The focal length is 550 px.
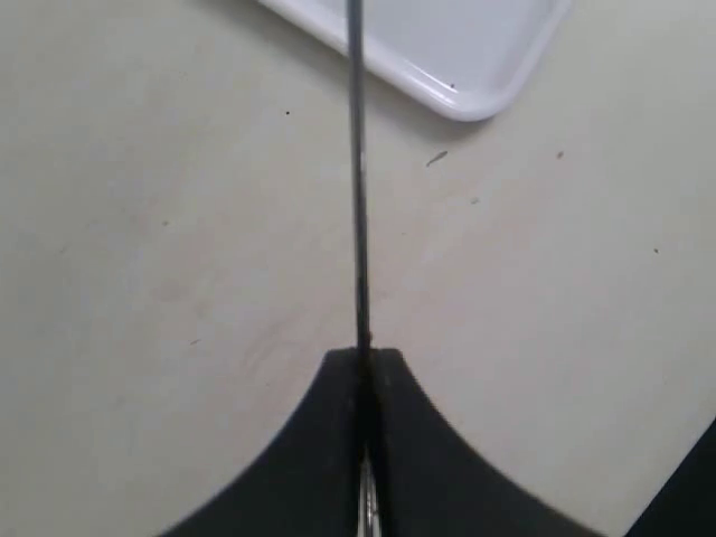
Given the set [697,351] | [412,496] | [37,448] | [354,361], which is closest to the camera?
[412,496]

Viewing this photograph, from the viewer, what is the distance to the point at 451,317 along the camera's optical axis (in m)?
0.302

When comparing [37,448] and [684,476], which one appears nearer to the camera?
[37,448]

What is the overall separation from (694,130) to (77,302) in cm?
34.7

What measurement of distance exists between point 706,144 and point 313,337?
0.246m

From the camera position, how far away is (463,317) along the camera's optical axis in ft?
0.992

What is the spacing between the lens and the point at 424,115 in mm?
300

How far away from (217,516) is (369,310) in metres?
0.237

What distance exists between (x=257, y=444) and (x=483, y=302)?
0.468ft

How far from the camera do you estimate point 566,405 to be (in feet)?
1.009

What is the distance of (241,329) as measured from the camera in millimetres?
291

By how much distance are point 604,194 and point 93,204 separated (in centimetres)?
27.4

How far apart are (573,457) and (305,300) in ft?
0.563

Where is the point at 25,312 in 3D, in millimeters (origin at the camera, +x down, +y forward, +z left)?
(35, 282, 167)

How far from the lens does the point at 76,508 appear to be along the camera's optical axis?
0.284 meters

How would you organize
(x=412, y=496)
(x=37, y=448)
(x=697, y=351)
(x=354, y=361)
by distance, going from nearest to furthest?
(x=412, y=496) < (x=354, y=361) < (x=37, y=448) < (x=697, y=351)

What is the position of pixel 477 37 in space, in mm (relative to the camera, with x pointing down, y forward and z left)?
(-112, 302, -66)

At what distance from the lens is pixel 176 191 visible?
28.8 centimetres

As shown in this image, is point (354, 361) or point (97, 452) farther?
point (97, 452)

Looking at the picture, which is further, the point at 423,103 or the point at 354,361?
the point at 423,103

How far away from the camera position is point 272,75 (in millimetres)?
293

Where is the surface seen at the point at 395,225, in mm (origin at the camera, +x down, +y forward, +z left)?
(-10, 299, -22)

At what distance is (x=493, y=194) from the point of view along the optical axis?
0.997 feet
